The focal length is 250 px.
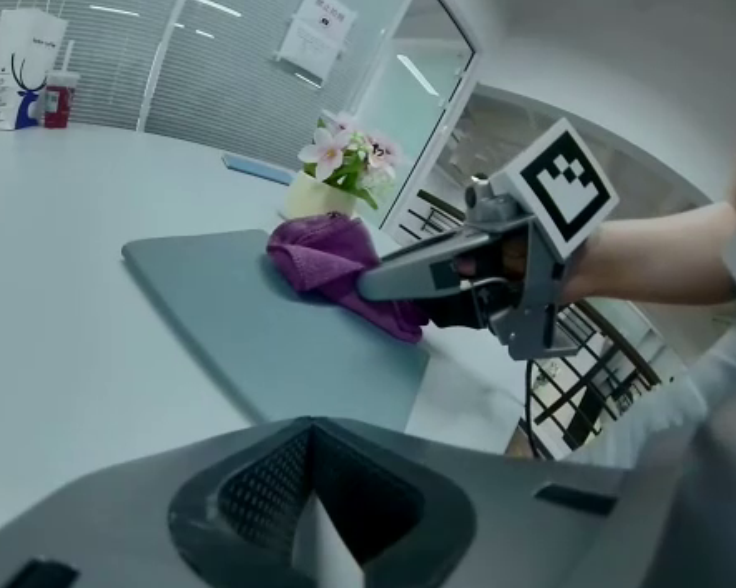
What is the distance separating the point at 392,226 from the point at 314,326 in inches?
88.79

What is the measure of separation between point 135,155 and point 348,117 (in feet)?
1.30

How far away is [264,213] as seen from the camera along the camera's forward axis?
1.147ft

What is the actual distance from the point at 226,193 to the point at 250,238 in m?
0.20

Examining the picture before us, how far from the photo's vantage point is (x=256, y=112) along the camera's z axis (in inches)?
41.01

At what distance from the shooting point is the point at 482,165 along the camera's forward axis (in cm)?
359.4

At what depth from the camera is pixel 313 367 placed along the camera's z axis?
0.14 meters

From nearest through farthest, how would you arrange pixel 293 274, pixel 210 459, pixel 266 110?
pixel 210 459 → pixel 293 274 → pixel 266 110

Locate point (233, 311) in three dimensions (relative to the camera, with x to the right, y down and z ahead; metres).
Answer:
(-0.084, 0.011, 0.142)

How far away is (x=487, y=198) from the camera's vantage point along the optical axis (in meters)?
0.19

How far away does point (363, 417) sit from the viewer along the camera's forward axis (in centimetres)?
13.3

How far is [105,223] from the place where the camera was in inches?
5.49

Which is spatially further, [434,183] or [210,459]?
[434,183]

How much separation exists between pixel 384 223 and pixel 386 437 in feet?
7.56

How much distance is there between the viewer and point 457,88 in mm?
1805

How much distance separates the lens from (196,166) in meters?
0.40

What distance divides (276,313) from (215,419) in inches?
3.32

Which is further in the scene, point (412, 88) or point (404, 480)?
point (412, 88)

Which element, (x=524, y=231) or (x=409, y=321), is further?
(x=409, y=321)

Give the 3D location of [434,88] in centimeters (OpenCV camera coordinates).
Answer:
(62.9, -167.5, 176.5)

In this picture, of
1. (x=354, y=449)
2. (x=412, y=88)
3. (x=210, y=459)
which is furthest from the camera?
(x=412, y=88)

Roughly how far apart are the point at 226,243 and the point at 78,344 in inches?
5.87

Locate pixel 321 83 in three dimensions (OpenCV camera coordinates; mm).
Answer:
(-205, -1198, 1159)
